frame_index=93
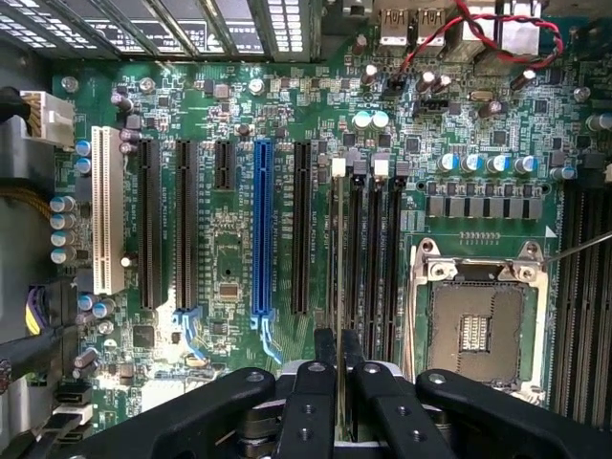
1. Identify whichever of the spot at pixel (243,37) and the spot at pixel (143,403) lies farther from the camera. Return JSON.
{"result": "spot at pixel (143,403)"}
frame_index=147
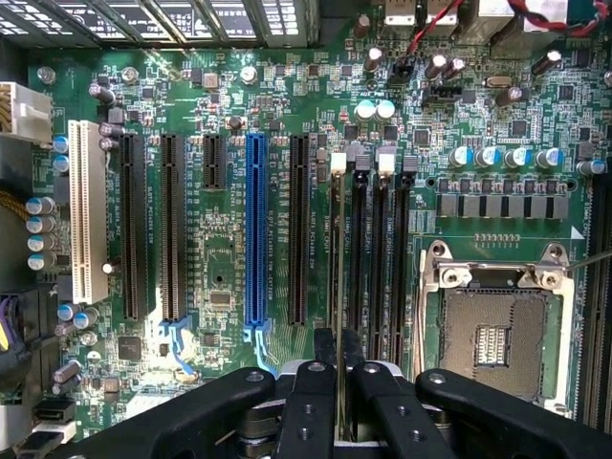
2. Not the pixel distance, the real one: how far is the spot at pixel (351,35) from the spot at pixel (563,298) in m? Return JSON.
{"result_m": 0.162}
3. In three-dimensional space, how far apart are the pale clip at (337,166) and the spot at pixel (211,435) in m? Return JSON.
{"result_m": 0.112}
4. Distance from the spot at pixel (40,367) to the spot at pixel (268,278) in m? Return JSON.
{"result_m": 0.117}
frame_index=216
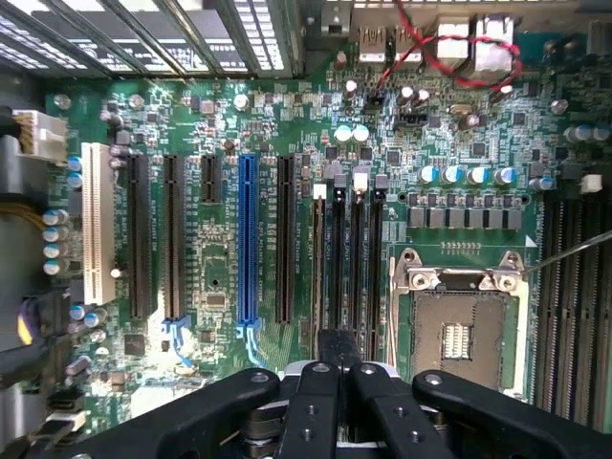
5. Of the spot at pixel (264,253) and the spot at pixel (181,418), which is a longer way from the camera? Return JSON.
{"result": "spot at pixel (264,253)"}
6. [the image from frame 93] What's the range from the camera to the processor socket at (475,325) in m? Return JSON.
{"result_m": 0.203}
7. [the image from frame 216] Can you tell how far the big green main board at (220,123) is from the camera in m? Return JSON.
{"result_m": 0.203}
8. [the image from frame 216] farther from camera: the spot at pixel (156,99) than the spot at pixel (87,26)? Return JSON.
{"result": true}
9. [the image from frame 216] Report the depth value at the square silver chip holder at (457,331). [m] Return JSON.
{"result_m": 0.206}
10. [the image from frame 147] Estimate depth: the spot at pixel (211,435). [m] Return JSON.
{"result_m": 0.087}
